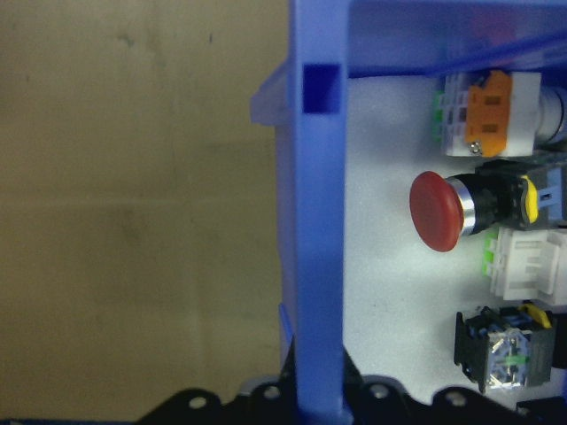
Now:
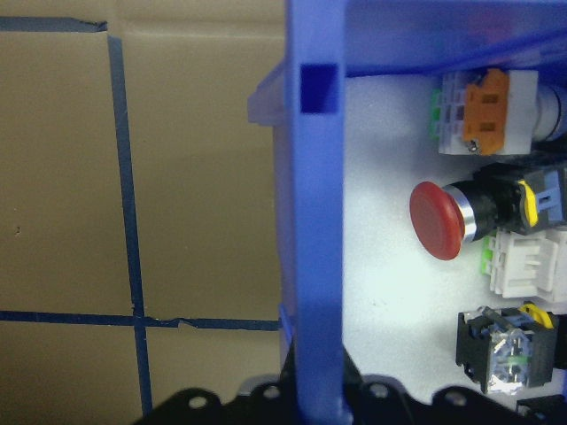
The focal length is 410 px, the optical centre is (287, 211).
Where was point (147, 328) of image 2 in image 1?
out of view
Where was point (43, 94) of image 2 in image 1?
out of view
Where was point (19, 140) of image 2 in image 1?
out of view
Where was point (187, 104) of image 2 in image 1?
out of view
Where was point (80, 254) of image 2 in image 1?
out of view
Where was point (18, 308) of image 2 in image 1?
out of view
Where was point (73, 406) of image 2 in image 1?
out of view
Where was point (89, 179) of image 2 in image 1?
out of view
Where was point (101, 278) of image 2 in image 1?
out of view
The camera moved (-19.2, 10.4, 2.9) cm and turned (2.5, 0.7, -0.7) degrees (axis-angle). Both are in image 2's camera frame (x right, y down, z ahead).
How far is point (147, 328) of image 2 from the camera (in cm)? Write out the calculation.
In image 1: out of view, so can't triangulate
Depth by eye ≈ 35.9 cm
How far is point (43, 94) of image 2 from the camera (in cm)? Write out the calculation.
In image 1: out of view, so can't triangulate
Depth by eye ≈ 30.9 cm
